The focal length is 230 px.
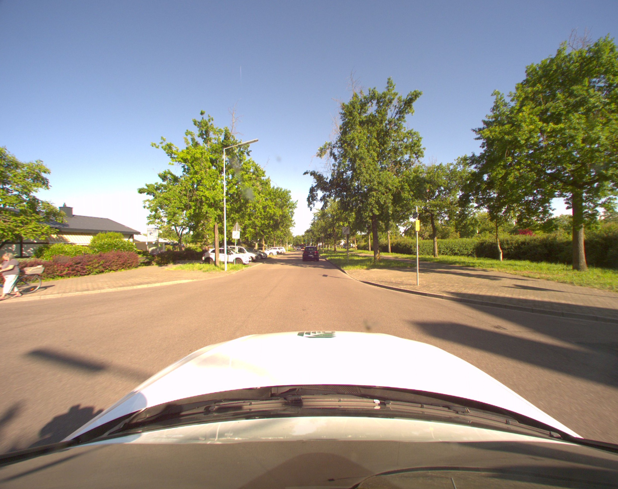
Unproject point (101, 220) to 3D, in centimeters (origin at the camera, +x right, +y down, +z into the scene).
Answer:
(-2283, -241, 2495)

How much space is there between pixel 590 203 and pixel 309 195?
1502cm

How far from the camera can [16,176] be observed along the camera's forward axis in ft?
42.8

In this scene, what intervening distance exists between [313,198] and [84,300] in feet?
48.9

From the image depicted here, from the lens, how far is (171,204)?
46.6 feet

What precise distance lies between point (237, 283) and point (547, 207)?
14723mm

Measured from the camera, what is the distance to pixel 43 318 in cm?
548

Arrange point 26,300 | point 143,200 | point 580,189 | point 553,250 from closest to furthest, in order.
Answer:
1. point 26,300
2. point 580,189
3. point 553,250
4. point 143,200

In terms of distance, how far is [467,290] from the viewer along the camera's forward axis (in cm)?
764

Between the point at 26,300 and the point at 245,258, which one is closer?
the point at 26,300

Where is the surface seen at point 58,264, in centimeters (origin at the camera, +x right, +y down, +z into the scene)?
(-1314, 109, 1192)

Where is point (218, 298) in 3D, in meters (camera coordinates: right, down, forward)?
(-2.98, 1.71, 7.30)

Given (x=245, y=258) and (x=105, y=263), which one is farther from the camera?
(x=245, y=258)

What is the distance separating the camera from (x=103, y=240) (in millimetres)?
19977

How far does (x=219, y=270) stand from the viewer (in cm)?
1574

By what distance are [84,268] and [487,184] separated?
2258cm

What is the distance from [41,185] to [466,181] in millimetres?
26396

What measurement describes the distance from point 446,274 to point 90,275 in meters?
19.5

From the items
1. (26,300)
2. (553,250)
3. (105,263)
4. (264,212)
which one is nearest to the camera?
(26,300)

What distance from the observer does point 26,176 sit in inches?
562

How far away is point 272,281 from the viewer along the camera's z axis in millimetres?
10615

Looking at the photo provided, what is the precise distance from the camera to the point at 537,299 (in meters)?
6.43

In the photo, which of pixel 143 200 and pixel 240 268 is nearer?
pixel 240 268
